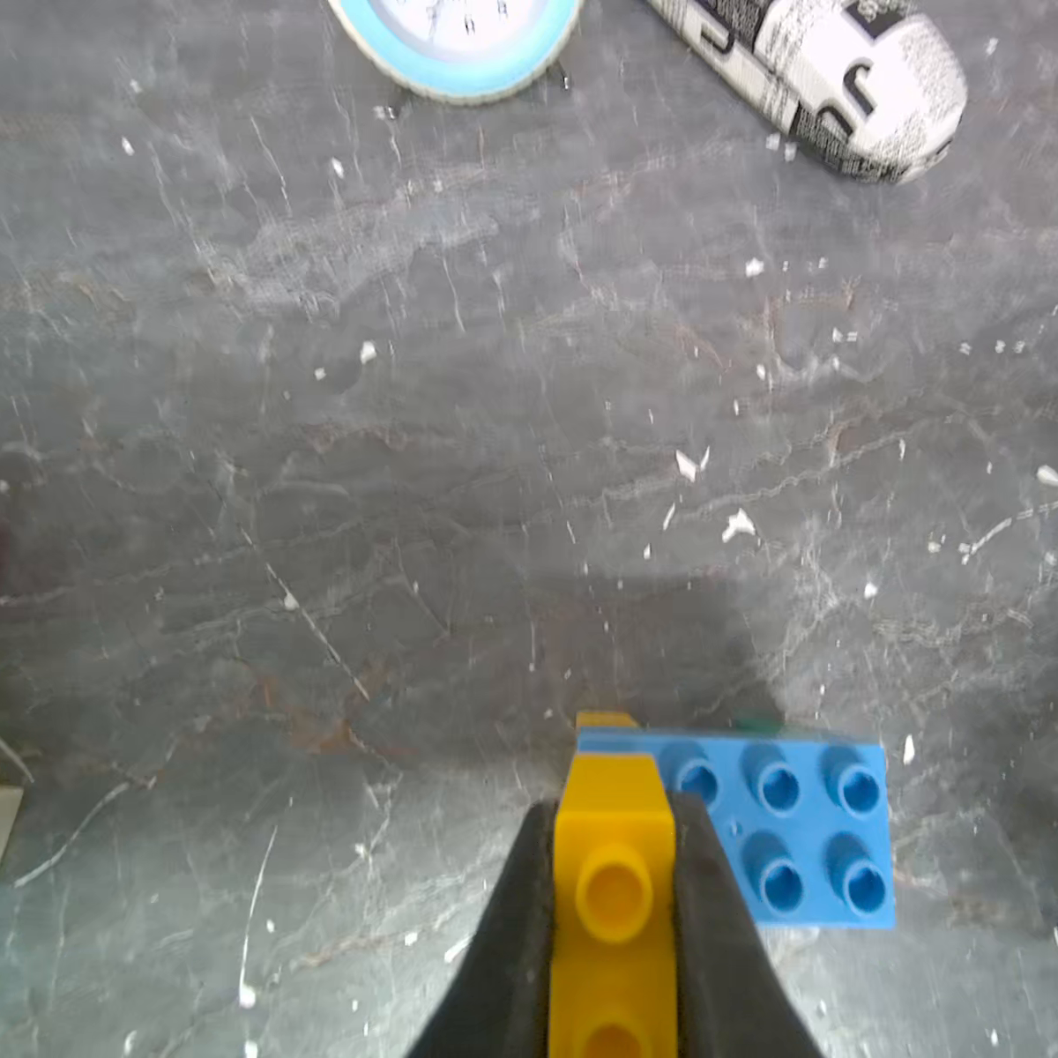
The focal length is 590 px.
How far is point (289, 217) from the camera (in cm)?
20.2
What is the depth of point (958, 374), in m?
0.209
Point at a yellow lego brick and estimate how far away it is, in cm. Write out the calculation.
Location: (613, 839)
Edges: (555, 905), (672, 905)
Size in the image = 672 − 555 = 117 px
True size ≈ 1.4 cm
Distance = focal length × true size / size in the image = 590 × 1.4 / 117 = 7.1 cm
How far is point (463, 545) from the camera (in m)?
0.181
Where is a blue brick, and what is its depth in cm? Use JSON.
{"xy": [795, 795], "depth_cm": 11.5}
